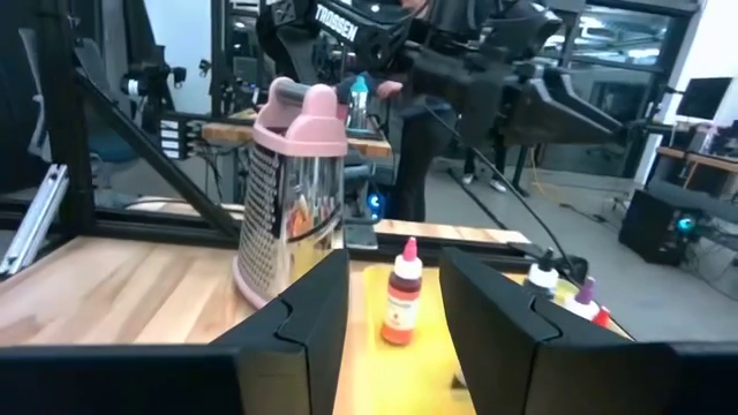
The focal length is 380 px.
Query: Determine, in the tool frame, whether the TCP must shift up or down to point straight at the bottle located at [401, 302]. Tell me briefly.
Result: The gripper should go down.
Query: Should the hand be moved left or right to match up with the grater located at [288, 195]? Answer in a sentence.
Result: Horizontally, the grater located at [288, 195] is offset from the gripper to the left.
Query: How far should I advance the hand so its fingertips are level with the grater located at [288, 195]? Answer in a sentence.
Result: To be level with the grater located at [288, 195], the gripper must still advance 0.274 metres.
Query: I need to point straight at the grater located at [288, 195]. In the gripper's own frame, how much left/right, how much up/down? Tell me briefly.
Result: It's 0.094 metres to the left and 0.073 metres down.
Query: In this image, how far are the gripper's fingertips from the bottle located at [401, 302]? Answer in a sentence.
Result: The bottle located at [401, 302] sits 0.291 metres from the gripper's fingertips.
